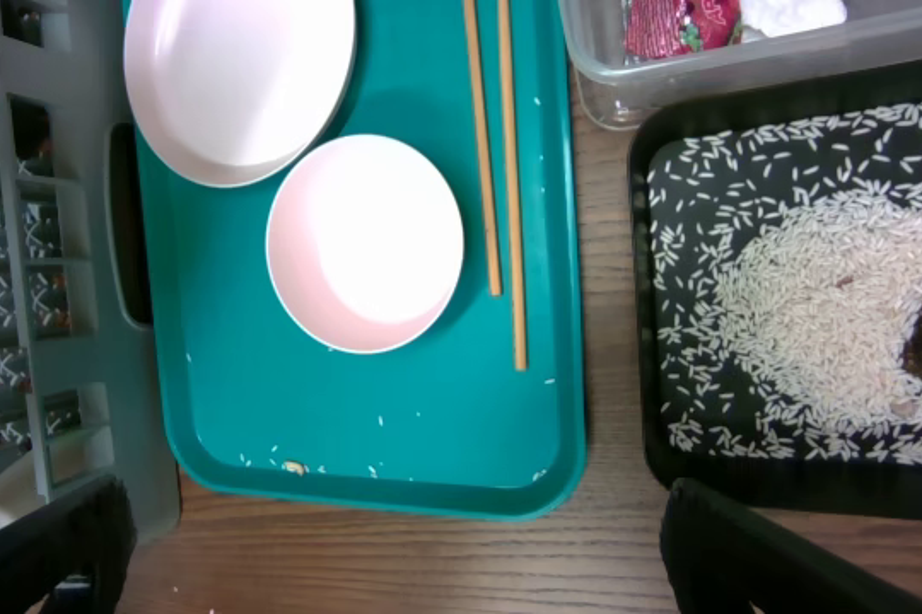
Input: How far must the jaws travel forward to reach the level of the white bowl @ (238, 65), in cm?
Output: 33.8
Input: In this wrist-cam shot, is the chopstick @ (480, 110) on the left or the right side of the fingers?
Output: right
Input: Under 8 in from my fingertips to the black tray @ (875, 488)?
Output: nope
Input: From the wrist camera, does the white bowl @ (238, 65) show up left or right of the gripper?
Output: left
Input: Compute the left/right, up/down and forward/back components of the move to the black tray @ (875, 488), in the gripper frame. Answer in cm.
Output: right 22.6, down 11.6, forward 13.0
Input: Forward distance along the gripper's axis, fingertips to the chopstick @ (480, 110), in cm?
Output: 26.2
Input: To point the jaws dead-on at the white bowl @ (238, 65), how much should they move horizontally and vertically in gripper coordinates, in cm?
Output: left 10.9, up 6.3
